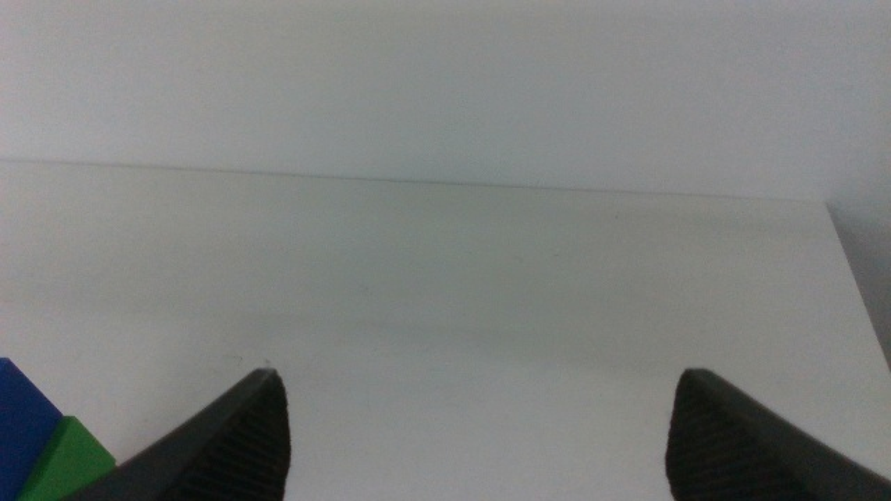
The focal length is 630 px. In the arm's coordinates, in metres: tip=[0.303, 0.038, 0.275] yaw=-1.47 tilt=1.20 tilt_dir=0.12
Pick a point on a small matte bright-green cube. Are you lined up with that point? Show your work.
Small matte bright-green cube: pixel (75, 461)
Spot straight below the gripper: below the image
Offset right in the image ≈ -0.206 m
Offset up in the image ≈ 0.102 m
Image right, in the arm's axes = (cos(yaw), sin(yaw)) = (cos(-1.47), sin(-1.47)) = (0.101, -0.995)
Image up, in the arm's axes = (-sin(yaw), cos(yaw)) = (0.995, 0.101)
Move = offset right × image right + offset up × image up = -0.206 × (0.101, -0.995) + 0.102 × (0.995, 0.101) = (0.081, 0.215) m
New position = tip + move = (0.303, 0.038) + (0.081, 0.215) = (0.384, 0.253) m
Distance to move = √(0.081² + 0.215²) = 0.230 m
Lined up (within 0.02 m)? 0.230 ≥ 0.02, so no
